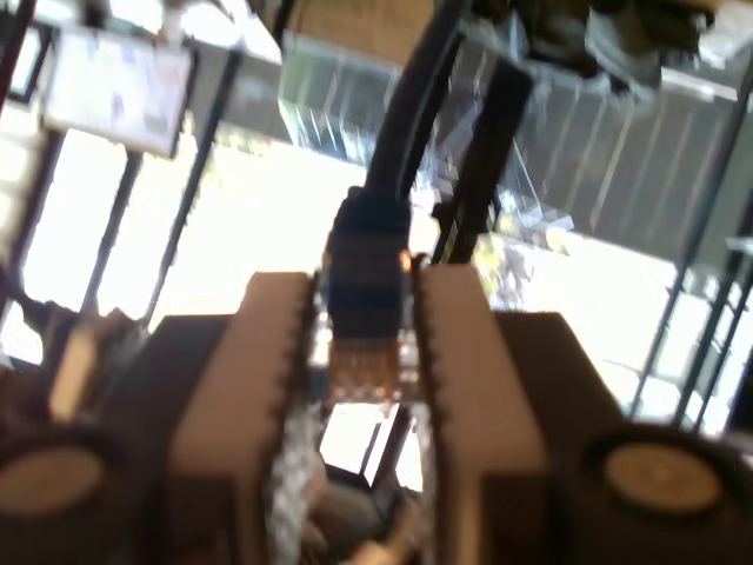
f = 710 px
Q1. I need the width of the monitor at column 119, row 88. Give it in m. Leave out the unit.
A1. 0.36

Q2. Quick one: depth of the monitor at column 119, row 88? Give it in m. Leave out the unit.
A2. 1.89

